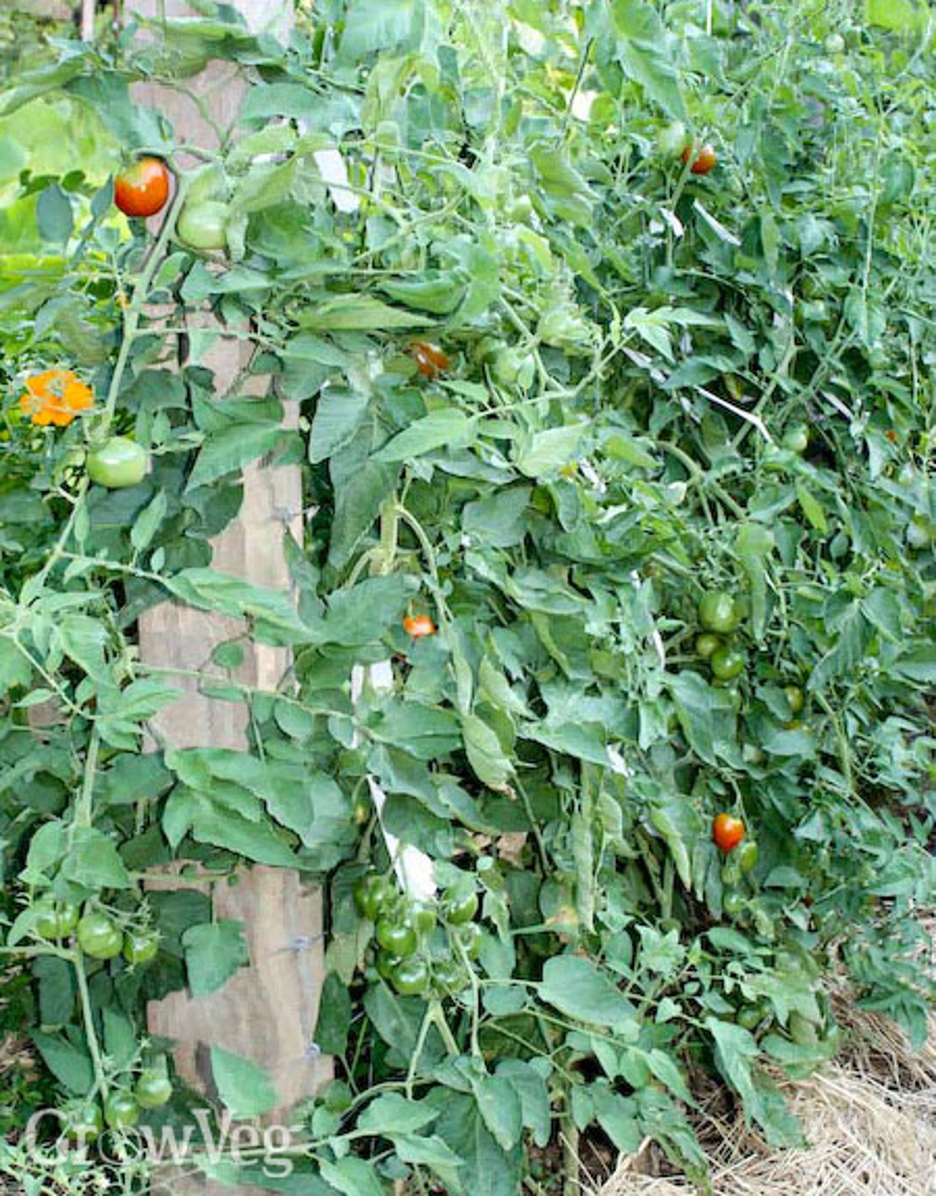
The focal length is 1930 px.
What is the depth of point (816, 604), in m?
1.665
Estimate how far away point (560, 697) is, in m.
1.409
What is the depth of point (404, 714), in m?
1.248
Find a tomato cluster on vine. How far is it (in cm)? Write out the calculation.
Position in the image: (421, 937)
Edges: (354, 889), (466, 970)
Apparent size = sqrt((466 - 354)**2 + (970 - 889)**2) = 138 px
Real size ~ 9.3 cm
Depth = focal length * real size / apparent size = 1930 * 9.3 / 138 = 130.1 cm
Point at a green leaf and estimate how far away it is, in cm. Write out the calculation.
Position in the image: (356, 317)
Edges: (300, 315), (431, 321)
Apparent size = sqrt((431 - 300)**2 + (321 - 315)**2) = 131 px
Real size ~ 8.0 cm
Depth = focal length * real size / apparent size = 1930 * 8.0 / 131 = 117.9 cm
